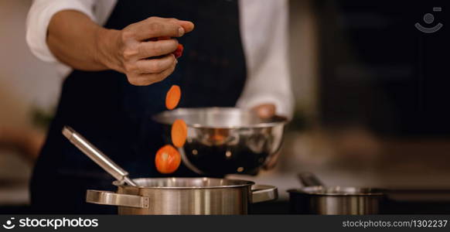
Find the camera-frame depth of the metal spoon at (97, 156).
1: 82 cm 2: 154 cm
2
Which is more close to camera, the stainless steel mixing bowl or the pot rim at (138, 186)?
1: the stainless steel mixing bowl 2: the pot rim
2
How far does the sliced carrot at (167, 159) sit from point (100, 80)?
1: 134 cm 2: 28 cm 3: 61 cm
2
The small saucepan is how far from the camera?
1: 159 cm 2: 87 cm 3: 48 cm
1
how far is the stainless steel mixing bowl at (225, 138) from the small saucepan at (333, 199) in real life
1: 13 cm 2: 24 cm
2
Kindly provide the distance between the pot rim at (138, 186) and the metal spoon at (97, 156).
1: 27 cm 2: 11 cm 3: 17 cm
2
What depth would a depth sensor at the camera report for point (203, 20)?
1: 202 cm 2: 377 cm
1
